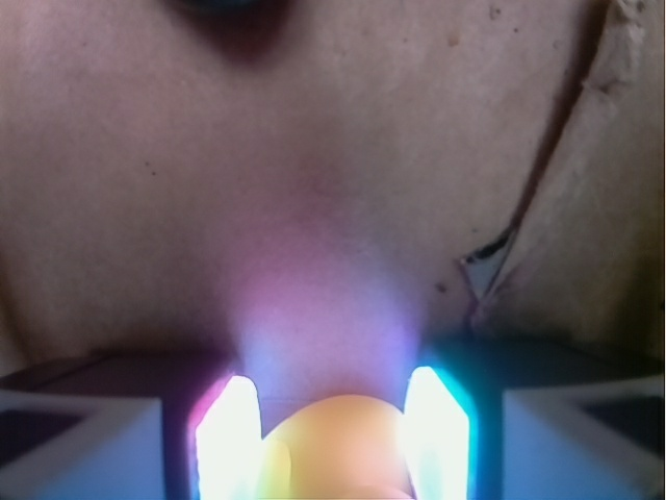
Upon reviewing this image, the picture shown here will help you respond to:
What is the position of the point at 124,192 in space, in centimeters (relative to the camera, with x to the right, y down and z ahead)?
(-2.9, -0.9, 5.0)

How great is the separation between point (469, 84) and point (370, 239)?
0.084ft

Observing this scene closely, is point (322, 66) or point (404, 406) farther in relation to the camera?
point (404, 406)

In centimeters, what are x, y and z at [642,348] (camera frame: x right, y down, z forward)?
(6.4, 1.8, 6.0)

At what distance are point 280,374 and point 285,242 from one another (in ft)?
0.082

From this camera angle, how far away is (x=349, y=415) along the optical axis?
0.064 meters

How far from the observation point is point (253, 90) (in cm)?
4.6

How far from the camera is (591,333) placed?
59 mm

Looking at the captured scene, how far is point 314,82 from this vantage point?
0.151ft

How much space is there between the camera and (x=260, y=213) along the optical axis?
0.170 feet

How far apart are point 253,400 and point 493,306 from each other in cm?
4.6

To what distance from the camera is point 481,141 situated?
49mm

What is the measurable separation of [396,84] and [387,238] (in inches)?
0.86

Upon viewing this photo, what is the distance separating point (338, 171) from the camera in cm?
5.0

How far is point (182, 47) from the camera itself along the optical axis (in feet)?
0.144

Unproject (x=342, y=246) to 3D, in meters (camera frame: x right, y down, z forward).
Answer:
(0.004, -0.001, 0.054)

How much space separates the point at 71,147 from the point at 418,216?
0.052 m

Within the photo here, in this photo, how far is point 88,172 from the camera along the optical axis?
0.049m

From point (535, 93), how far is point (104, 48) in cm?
6.0
